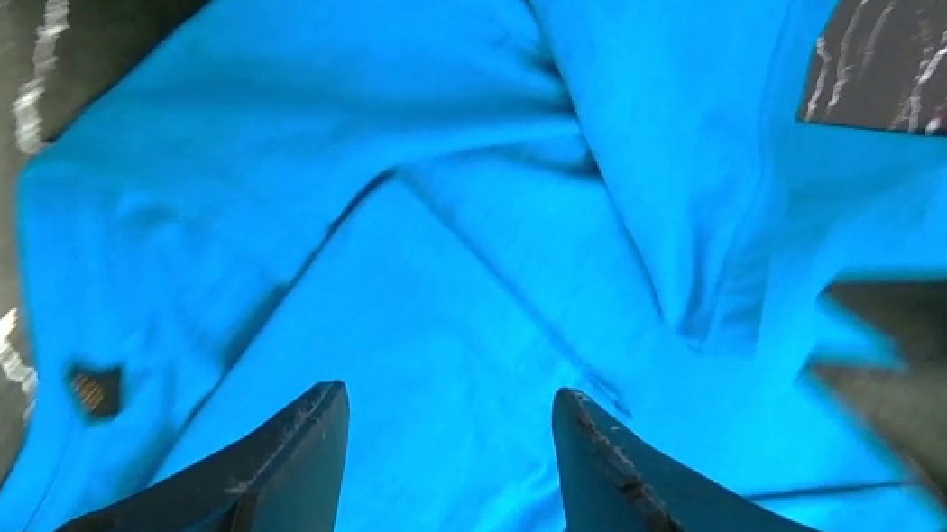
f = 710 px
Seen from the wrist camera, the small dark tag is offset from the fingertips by 4 in to the left.
